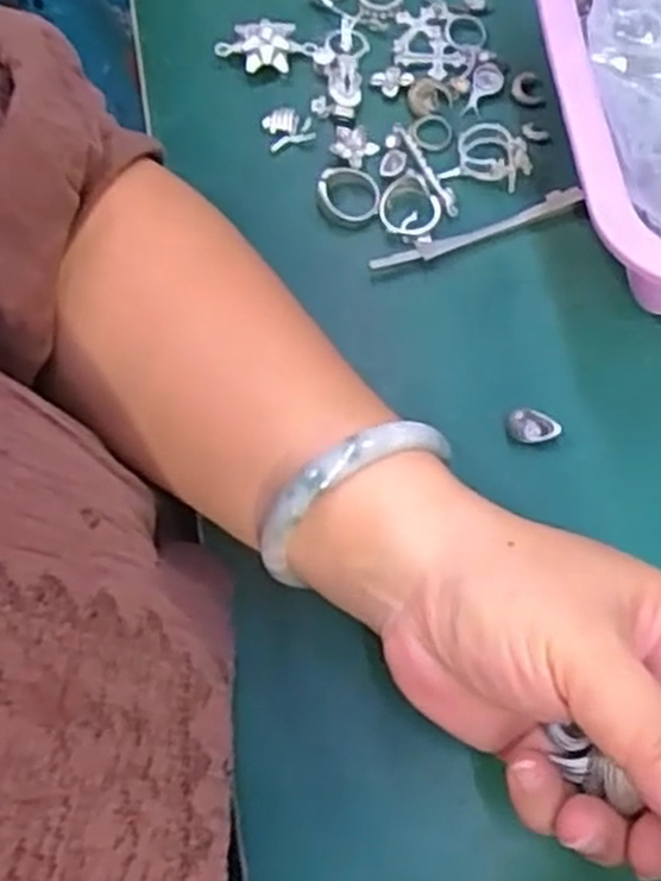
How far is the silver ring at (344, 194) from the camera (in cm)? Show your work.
Opposite edges: (315, 193), (380, 193)
Real size ≈ 2.8 cm
Size in pixels = 380 - 315 = 65 px
Focal length ≈ 910 px
Depth = focal length × real size / size in pixels = 910 × 2.8 / 65 = 39.2 cm
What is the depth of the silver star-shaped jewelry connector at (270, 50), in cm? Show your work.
Opposite edges: (213, 48), (314, 48)
Real size ≈ 4.7 cm
Size in pixels = 314 - 213 = 101 px
Depth = focal length × real size / size in pixels = 910 × 4.7 / 101 = 42.3 cm
